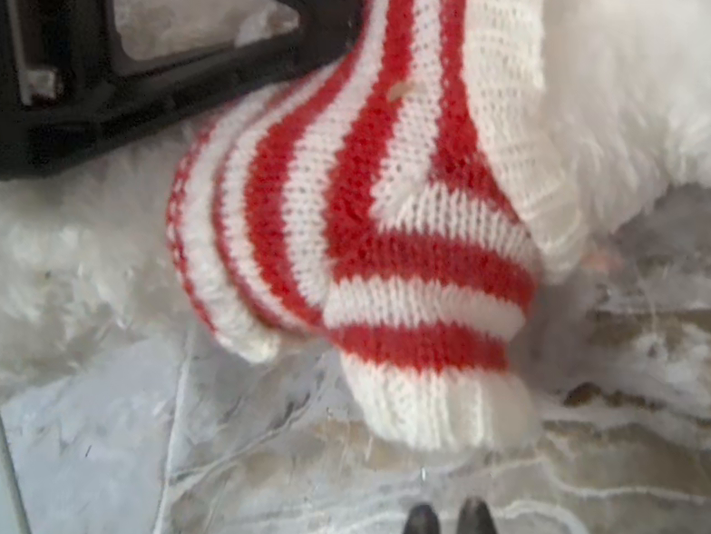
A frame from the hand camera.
| which nearer the spot at (x=512, y=142) vs the spot at (x=442, y=467) | The spot at (x=512, y=142) |
| the spot at (x=691, y=306) camera distance | 15 cm |
| distance camera to the spot at (x=6, y=426) | 28 cm |
| distance from camera to the spot at (x=345, y=78) | 14 cm |
